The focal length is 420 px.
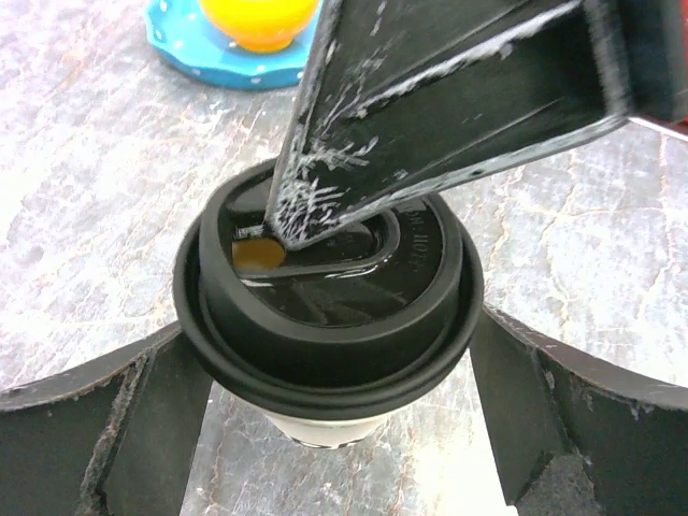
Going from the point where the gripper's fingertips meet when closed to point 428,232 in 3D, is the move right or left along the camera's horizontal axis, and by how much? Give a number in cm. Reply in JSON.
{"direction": "right", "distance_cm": 2.3}

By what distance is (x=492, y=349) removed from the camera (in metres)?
0.123

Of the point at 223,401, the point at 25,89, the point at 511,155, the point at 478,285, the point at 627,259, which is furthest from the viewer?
the point at 25,89

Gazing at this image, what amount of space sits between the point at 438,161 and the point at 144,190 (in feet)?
0.824

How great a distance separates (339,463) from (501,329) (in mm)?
120

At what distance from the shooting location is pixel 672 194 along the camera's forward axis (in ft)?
1.025

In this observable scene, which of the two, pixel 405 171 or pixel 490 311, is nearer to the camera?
pixel 405 171

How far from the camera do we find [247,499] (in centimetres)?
18.7

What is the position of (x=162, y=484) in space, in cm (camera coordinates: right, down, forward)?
(-4.5, 5.4, 10.0)

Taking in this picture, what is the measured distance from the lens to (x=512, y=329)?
0.374 feet

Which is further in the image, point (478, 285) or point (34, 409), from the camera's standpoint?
point (478, 285)

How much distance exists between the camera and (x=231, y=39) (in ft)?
1.257

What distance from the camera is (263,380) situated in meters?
0.102

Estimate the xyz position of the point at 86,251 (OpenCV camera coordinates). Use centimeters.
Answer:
(-16.2, -0.5, 25.7)

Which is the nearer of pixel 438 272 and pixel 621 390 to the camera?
pixel 621 390

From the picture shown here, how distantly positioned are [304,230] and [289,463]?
0.137 m

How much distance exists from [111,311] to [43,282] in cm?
4.8

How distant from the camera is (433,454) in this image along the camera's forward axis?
202 mm

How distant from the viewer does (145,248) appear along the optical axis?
26.0 centimetres

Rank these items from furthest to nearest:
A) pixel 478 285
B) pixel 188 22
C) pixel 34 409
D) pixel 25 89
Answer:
pixel 188 22
pixel 25 89
pixel 478 285
pixel 34 409

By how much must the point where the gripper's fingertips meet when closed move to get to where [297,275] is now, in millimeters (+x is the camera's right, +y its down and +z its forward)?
(-12, -15, -42)

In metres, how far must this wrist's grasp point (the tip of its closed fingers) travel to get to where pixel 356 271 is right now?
0.045

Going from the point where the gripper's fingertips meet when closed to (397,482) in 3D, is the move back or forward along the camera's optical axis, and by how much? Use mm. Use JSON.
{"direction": "forward", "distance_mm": 44}

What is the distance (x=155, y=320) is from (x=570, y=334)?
23.6 centimetres

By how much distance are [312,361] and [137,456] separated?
4.1 centimetres

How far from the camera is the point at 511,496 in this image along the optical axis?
4.34 inches

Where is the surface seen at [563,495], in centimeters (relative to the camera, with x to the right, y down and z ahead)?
(4.3, 4.7, 8.4)
